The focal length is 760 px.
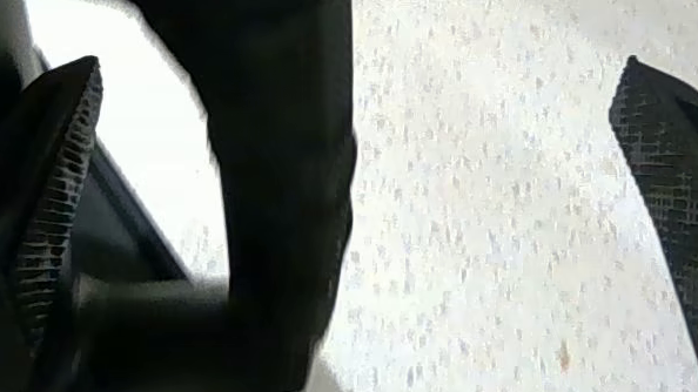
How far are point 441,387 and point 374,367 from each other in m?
0.02

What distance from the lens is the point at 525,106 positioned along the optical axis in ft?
1.14

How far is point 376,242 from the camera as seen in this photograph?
0.28 m

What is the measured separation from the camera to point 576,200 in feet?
1.04

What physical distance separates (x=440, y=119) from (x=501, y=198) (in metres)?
0.05

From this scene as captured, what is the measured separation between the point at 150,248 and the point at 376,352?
0.263 feet

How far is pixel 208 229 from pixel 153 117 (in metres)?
0.06

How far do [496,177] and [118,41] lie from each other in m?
0.17

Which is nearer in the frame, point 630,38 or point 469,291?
point 469,291

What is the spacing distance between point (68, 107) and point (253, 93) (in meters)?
0.03

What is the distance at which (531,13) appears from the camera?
40.0 cm

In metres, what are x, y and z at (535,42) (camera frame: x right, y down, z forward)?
(0.094, -0.078, 0.383)

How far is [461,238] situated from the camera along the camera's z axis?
291mm

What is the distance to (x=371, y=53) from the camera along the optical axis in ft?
1.16

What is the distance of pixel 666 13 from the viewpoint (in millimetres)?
424

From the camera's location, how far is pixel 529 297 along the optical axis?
0.28 m

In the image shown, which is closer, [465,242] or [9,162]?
[9,162]

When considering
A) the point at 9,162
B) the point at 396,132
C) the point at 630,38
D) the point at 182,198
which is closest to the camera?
the point at 9,162

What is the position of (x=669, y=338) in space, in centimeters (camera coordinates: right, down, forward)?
(11.3, 5.0, 28.2)

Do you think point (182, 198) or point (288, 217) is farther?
point (182, 198)

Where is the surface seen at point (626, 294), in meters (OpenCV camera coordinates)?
(0.102, 0.035, 0.290)

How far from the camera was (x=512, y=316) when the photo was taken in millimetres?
273

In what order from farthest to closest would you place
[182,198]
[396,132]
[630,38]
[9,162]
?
[630,38] > [396,132] > [182,198] > [9,162]
